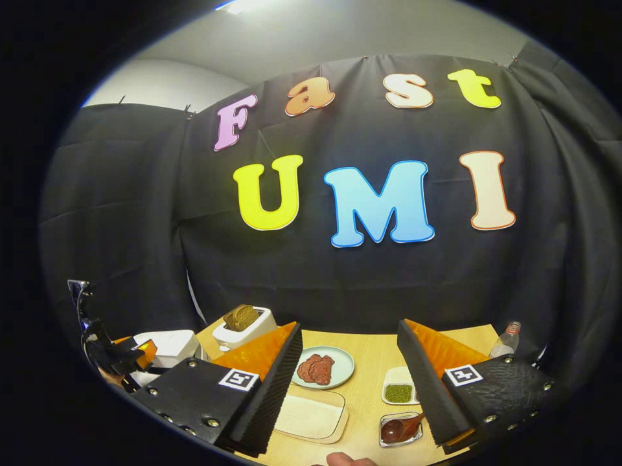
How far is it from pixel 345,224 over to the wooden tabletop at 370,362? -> Around 52.7 centimetres
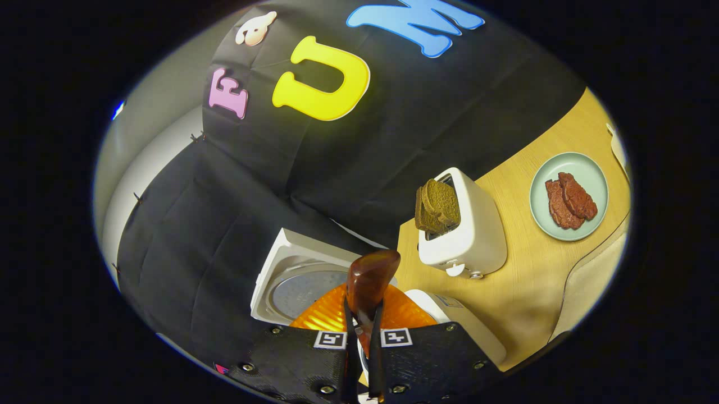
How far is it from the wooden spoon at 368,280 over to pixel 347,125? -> Around 53.2 centimetres
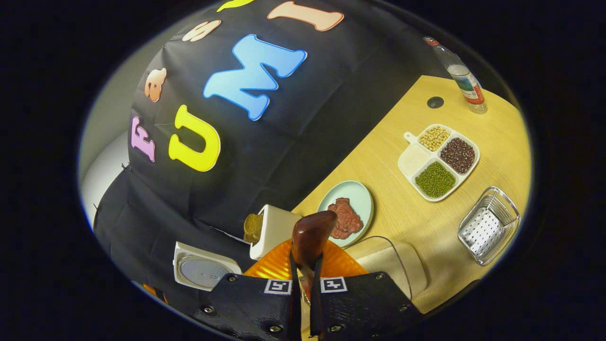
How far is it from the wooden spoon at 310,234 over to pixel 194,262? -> Around 49.0 centimetres
